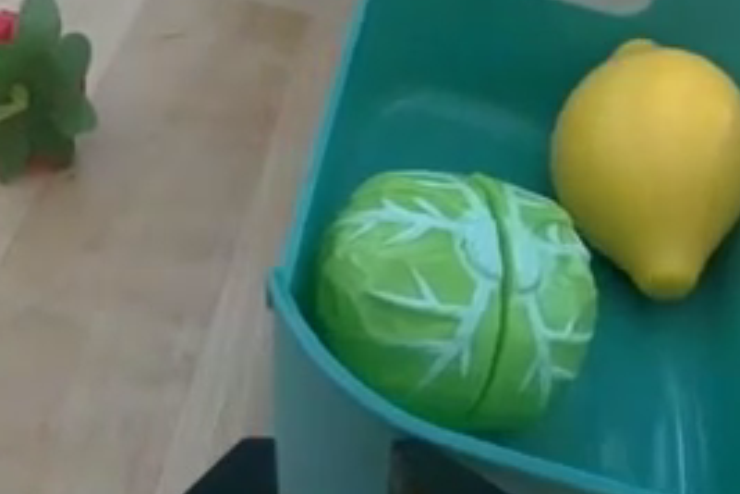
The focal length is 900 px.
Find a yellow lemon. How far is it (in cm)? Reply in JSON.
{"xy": [655, 162], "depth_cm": 18.6}
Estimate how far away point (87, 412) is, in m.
0.173
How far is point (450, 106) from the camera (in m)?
0.238
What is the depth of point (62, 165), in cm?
21.5
